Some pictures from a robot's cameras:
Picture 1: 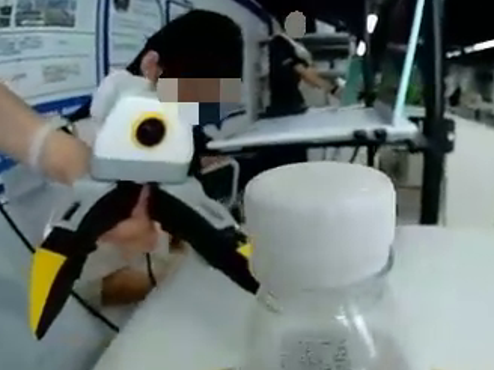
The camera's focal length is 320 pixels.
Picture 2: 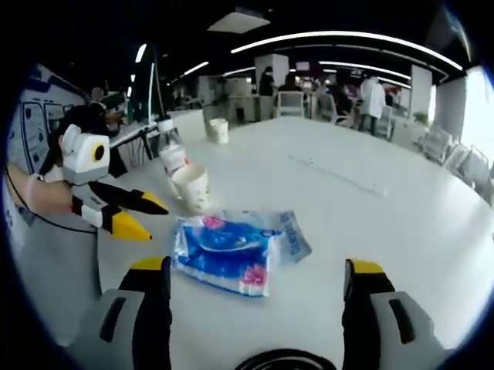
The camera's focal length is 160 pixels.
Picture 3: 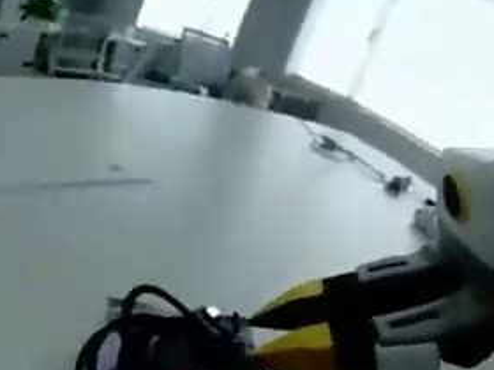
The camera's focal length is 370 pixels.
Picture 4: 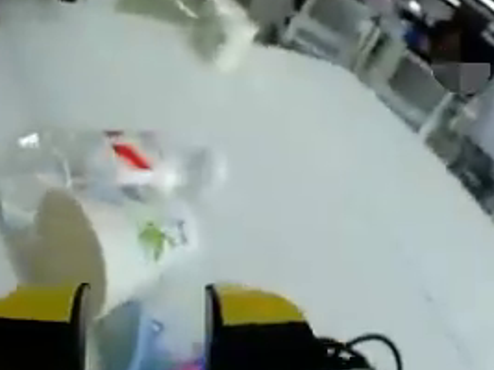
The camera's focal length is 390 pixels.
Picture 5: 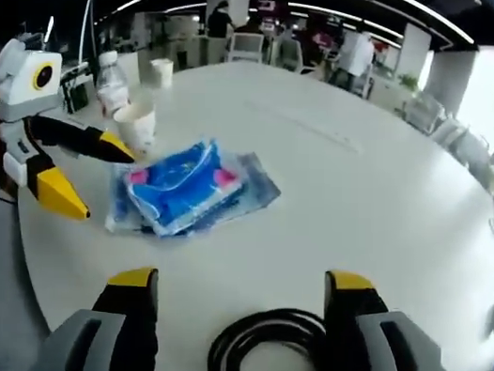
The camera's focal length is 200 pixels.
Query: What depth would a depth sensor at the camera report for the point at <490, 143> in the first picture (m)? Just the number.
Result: 1.38
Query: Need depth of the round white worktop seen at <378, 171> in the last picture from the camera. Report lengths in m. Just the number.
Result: 0.35
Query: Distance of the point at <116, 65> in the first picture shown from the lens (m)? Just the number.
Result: 1.88
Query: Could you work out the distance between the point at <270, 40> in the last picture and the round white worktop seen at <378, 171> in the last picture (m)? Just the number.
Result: 3.30
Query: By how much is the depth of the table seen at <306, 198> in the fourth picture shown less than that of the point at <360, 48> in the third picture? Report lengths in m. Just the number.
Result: 2.01
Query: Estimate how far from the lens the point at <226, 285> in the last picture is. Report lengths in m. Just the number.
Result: 0.18
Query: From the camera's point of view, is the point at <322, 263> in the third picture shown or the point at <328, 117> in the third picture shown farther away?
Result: point at <328, 117> in the third picture shown
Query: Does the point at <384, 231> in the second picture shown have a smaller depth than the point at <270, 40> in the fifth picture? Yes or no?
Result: yes
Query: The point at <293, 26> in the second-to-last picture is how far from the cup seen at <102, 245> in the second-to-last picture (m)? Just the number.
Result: 2.77
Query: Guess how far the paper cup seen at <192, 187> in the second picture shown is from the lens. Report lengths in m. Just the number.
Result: 0.27
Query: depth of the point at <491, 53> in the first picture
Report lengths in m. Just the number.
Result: 3.41
